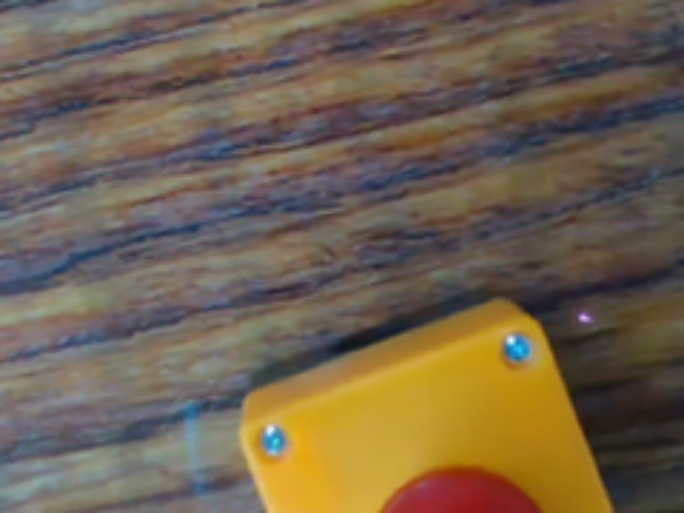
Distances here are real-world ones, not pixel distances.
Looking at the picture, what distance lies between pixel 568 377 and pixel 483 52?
90 mm

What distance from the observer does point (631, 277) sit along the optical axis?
1.141 feet

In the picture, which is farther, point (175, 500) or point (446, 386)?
point (175, 500)

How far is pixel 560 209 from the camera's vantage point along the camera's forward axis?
34.5 cm

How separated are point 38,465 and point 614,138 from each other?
0.177 meters

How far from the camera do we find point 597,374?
0.350 metres

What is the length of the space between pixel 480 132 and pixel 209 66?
0.242 feet

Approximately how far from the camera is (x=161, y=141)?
33.9 cm

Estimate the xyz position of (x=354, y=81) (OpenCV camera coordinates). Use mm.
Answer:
(3, -46, 340)

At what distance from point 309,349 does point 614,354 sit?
8.1cm

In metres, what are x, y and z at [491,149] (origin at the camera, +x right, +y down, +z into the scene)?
(0.040, -0.028, 0.343)

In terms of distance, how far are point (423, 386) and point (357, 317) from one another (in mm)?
64

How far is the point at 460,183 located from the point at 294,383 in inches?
2.93

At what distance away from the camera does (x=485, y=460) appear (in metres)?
0.286

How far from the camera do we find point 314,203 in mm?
343

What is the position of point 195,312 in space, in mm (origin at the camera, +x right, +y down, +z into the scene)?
(-39, 15, 345)

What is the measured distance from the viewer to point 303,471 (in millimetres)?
285

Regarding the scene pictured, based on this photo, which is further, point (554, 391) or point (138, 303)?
point (138, 303)

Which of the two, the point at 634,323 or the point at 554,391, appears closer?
the point at 554,391

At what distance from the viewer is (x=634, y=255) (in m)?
0.347

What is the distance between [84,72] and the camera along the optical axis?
337 mm
